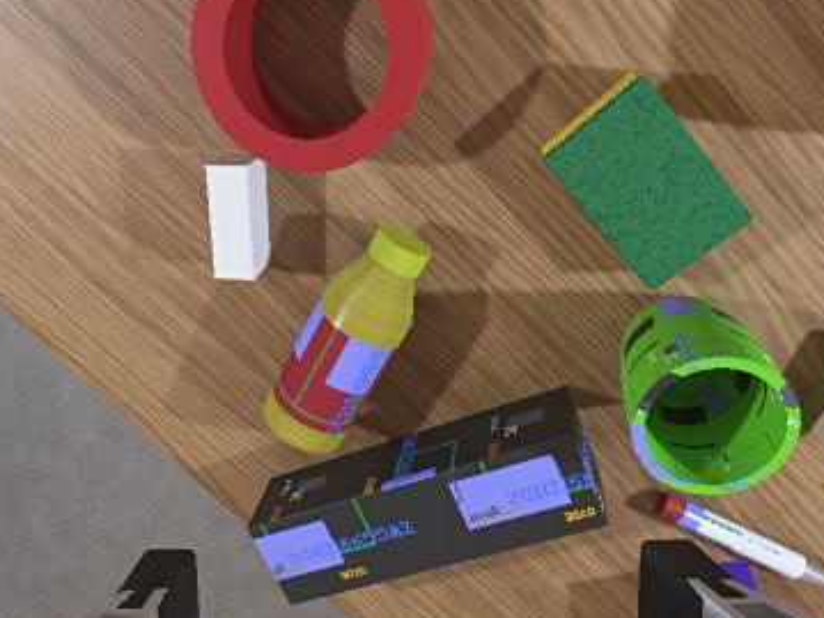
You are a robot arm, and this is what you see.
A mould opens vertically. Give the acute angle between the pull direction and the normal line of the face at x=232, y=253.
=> About 0 deg.
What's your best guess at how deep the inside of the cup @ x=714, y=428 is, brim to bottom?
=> About 84 millimetres.
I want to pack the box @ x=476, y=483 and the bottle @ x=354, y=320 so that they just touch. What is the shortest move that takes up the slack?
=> About 19 millimetres.
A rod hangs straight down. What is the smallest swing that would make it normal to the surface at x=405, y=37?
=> About 0 deg.
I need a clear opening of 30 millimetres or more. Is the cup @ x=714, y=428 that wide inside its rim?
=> Yes.
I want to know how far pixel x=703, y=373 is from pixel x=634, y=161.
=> About 128 millimetres.
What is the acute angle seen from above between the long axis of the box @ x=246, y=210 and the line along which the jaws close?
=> About 89 deg.
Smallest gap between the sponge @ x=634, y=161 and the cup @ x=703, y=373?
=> About 14 millimetres.
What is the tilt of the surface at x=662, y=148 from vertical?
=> About 90 deg.
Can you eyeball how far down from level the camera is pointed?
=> About 68 deg.
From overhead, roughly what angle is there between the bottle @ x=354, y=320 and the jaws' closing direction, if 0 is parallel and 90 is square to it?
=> About 62 deg.
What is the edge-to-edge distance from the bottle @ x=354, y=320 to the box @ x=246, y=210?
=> About 35 millimetres.
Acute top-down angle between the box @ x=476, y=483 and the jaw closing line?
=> About 24 deg.
